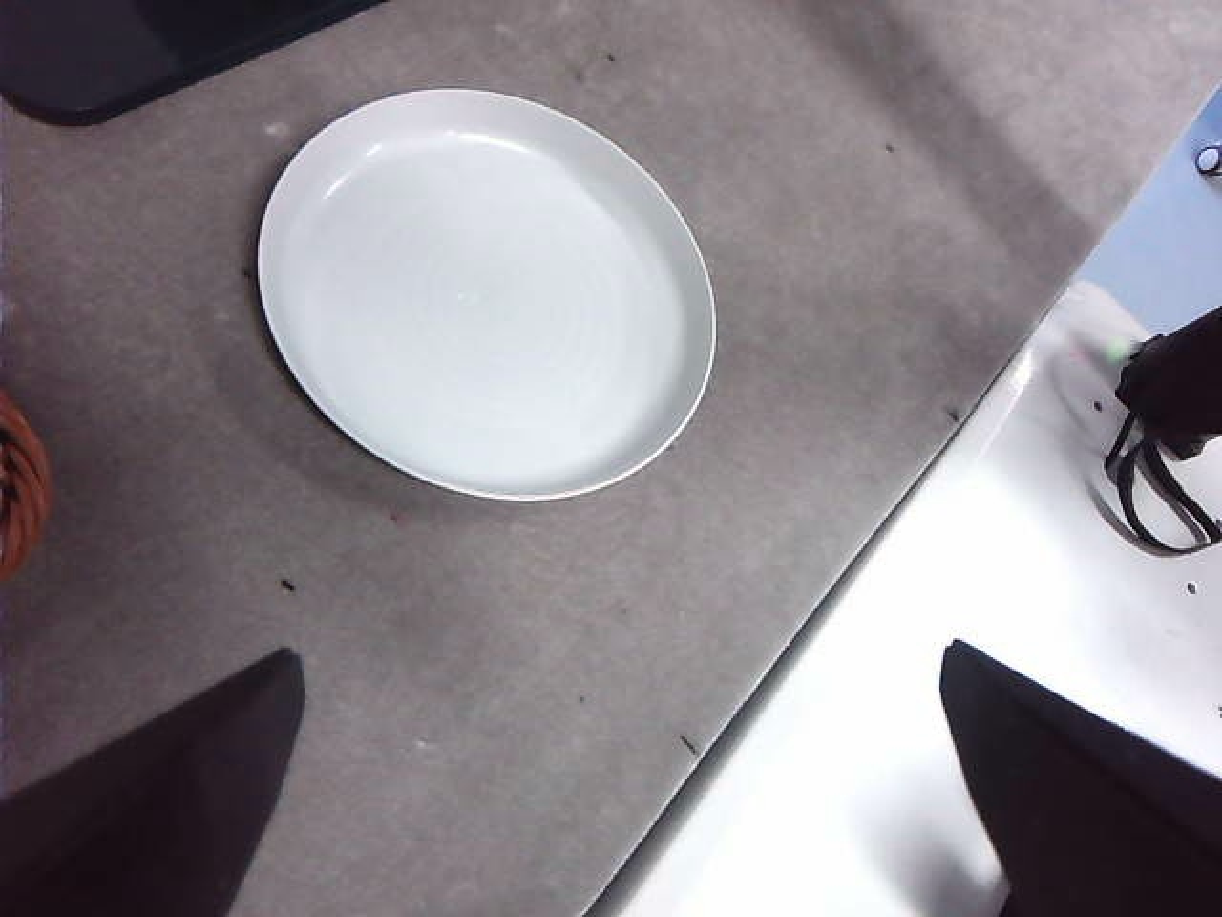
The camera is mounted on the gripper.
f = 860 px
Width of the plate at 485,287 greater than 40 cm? No.
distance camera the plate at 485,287 Depth: 14.4 in.
